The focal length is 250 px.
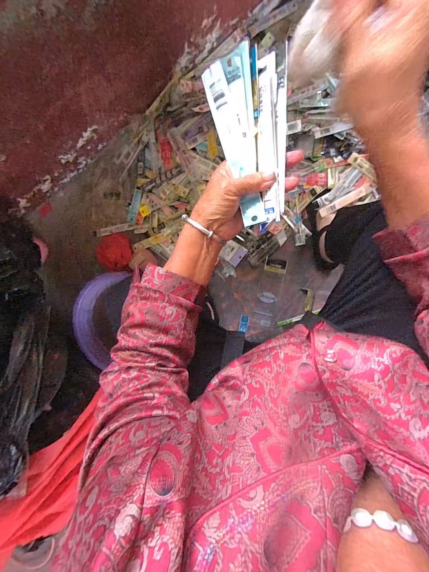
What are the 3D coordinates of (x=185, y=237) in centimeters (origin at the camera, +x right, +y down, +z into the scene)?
(-3.4, -5.7, 29.3)

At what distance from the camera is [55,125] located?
695 millimetres

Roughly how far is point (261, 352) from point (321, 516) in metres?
0.132

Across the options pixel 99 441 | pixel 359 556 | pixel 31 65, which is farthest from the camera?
pixel 31 65

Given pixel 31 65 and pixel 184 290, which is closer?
pixel 184 290

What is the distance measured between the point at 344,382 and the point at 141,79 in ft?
2.863

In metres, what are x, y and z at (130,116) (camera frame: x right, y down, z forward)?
(-0.254, -0.513, 0.750)

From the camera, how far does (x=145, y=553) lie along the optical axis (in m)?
0.125

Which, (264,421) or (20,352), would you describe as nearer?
(264,421)

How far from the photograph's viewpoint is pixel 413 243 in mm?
239

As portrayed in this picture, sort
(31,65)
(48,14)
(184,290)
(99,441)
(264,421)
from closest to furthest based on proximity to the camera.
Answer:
(264,421)
(99,441)
(184,290)
(48,14)
(31,65)

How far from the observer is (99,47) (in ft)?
1.921

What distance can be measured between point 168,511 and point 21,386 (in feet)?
2.304

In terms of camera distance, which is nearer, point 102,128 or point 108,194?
point 102,128

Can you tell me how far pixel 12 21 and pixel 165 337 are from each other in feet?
2.123

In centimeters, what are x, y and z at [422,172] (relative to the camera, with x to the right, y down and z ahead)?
(17.5, -9.5, 20.8)

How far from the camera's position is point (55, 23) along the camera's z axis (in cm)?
49.8

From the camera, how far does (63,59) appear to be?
1.871 feet

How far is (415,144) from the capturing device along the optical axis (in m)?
0.200

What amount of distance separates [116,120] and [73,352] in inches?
27.04

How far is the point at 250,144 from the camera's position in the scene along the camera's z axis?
0.907 ft

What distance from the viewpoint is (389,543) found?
0.129 meters

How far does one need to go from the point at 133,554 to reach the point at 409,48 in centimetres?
34.0
